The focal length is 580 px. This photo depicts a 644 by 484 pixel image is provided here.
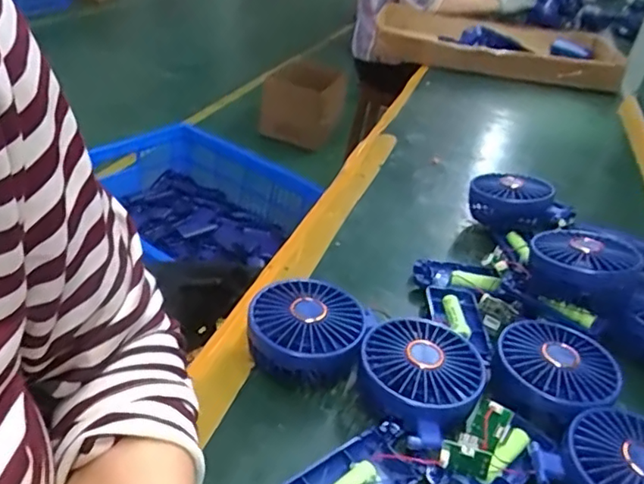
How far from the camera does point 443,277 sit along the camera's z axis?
0.563 meters

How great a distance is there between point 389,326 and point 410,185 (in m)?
0.334

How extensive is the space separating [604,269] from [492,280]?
0.101 meters

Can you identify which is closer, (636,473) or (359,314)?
(636,473)

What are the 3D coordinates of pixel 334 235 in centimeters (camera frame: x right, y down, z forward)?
(1.3, -0.7, 62.7)

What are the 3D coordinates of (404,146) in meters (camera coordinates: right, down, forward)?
(0.122, -0.140, 0.856)

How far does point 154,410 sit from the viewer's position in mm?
287

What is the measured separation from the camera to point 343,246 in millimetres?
608

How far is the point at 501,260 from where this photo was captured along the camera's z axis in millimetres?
530

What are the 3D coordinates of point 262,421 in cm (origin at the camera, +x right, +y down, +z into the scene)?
(-4.0, 12.1, 39.4)

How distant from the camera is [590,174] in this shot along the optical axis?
919mm

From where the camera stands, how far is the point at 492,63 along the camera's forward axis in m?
1.156

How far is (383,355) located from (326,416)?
0.194 ft

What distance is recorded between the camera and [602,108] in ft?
3.686

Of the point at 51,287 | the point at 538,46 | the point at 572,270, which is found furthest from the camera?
the point at 538,46

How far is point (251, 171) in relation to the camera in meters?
1.575

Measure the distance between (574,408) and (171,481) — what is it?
0.876ft

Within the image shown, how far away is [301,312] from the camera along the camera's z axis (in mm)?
432

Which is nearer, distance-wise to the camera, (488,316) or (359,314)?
(359,314)

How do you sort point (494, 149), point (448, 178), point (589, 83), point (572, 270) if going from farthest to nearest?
point (589, 83) → point (494, 149) → point (448, 178) → point (572, 270)

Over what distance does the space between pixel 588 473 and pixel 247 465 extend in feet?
0.675

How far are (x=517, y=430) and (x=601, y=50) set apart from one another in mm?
1073
